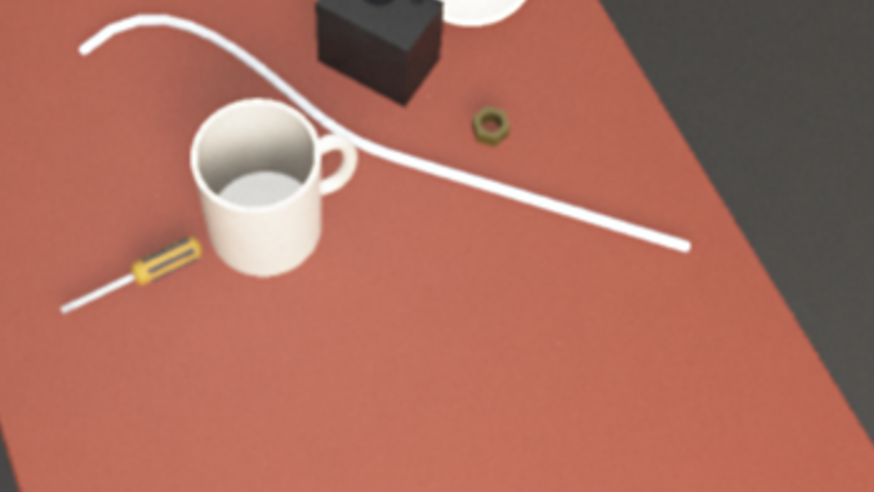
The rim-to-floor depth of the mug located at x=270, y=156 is 98 mm.
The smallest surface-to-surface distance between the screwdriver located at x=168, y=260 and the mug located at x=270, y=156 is 9 mm.
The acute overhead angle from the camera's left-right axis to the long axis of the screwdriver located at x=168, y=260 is 30°.
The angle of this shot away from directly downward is 26°.
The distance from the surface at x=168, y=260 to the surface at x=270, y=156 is 107 mm.
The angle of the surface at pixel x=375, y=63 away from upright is 0°.
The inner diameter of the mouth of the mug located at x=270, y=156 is 82 mm.
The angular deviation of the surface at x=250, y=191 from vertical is 88°.
